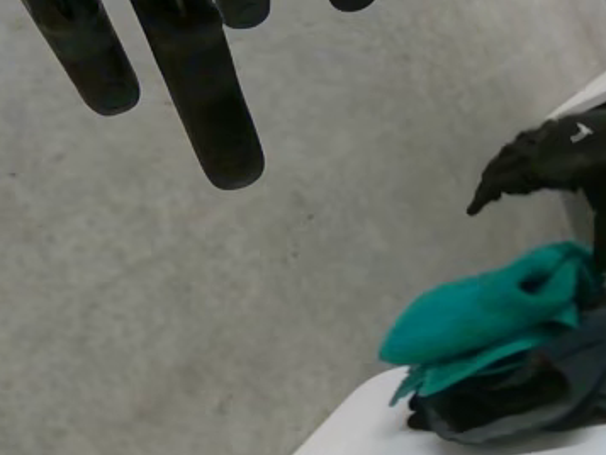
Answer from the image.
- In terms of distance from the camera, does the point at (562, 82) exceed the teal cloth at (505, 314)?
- Yes
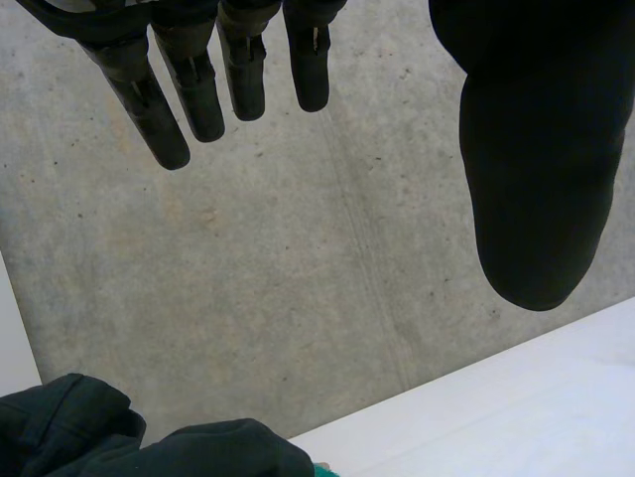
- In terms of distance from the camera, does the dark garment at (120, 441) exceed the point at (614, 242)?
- No
